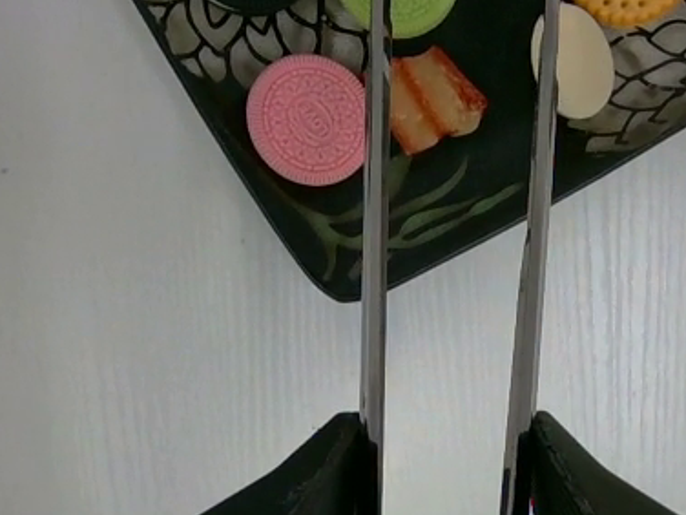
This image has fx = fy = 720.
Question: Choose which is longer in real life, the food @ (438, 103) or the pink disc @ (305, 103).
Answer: pink disc

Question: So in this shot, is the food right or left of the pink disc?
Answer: right

